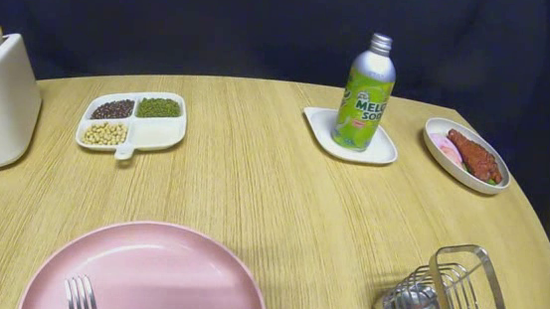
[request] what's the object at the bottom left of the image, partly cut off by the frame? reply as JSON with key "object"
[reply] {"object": "pink plate with a fork on it"}
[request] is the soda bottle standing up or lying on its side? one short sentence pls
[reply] The soda bottle is standing upright.
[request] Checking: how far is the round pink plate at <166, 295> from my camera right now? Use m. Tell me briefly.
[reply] The round pink plate at <166, 295> has a depth from the camera of 0.238 m.
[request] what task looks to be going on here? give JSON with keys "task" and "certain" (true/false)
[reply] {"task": "setting or clearing a table with food, a drink and tableware", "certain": false}
